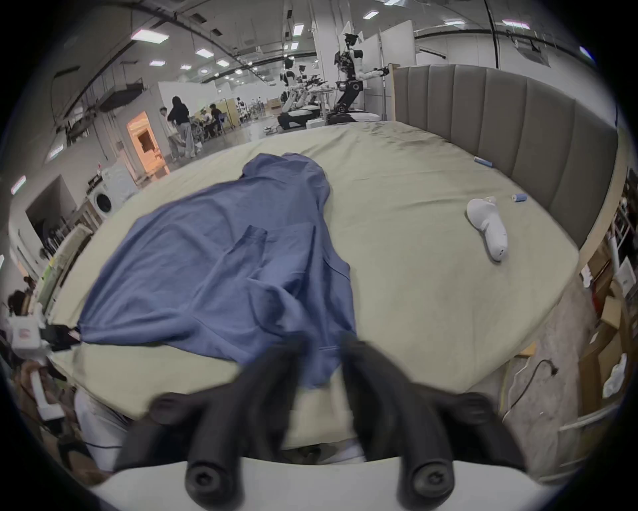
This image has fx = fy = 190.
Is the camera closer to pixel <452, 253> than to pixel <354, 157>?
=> yes
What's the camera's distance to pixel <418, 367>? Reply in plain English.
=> The camera depth at pixel <418, 367> is 5.3 inches.
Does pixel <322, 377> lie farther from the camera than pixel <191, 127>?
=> no
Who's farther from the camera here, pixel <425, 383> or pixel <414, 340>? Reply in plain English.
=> Between pixel <425, 383> and pixel <414, 340>, the more distant from the lens is pixel <414, 340>.
